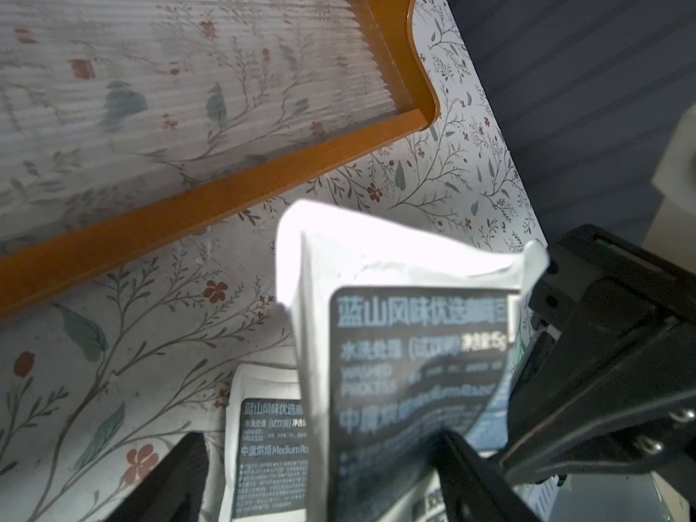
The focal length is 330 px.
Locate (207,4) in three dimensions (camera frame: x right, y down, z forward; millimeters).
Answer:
(-105, -177, 236)

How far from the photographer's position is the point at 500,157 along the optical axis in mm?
548

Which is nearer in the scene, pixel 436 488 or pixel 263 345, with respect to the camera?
pixel 436 488

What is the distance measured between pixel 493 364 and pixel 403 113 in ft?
0.98

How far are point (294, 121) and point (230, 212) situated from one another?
0.12 meters

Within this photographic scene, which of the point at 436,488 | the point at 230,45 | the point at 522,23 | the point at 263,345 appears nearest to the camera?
the point at 436,488

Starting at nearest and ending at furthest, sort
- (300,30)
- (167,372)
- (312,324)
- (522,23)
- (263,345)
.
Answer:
(312,324) < (167,372) < (263,345) < (300,30) < (522,23)

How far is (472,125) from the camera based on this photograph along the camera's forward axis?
19.85 inches

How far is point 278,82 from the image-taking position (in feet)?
0.88

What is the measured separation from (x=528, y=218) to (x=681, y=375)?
1.655 feet

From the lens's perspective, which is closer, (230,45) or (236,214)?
(236,214)

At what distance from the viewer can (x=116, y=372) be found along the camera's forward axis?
6.05 inches

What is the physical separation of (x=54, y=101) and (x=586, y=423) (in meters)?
0.26

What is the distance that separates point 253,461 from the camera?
189 millimetres

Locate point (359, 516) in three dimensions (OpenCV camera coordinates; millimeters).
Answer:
(2, 59, 82)

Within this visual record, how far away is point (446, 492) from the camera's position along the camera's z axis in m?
0.09

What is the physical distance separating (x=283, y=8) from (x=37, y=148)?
0.759ft

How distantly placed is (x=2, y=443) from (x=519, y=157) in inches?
28.25

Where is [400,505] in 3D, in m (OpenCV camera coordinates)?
(0.014, 0.061, 0.090)

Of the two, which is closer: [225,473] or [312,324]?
[312,324]

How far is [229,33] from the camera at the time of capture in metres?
0.24

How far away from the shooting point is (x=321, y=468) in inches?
2.98

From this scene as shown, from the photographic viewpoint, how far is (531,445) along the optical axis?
0.11 m
